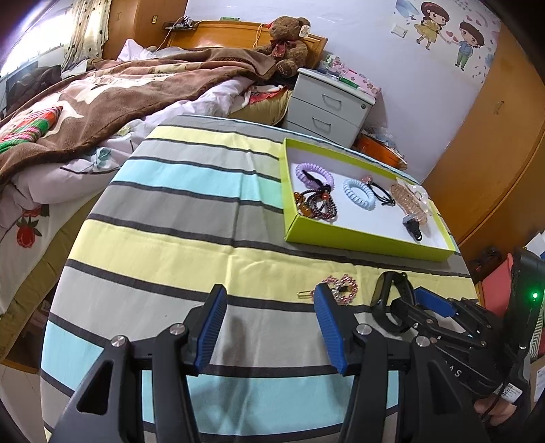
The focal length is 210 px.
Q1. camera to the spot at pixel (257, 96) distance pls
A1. The camera is 79.0 cm from the spot at pixel (257, 96).

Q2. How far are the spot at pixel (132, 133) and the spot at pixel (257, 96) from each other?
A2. It's about 64.6 cm.

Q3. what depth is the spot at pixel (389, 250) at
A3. Maybe 20.8 cm.

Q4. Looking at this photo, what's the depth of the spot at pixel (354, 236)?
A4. The depth is 18.5 cm.

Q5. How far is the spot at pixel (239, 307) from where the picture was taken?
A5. 14.4 cm.

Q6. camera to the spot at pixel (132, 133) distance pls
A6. About 33.9 cm.

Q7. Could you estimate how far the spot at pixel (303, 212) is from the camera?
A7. 21.8 cm.

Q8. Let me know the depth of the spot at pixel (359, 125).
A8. That's 84.6 cm.

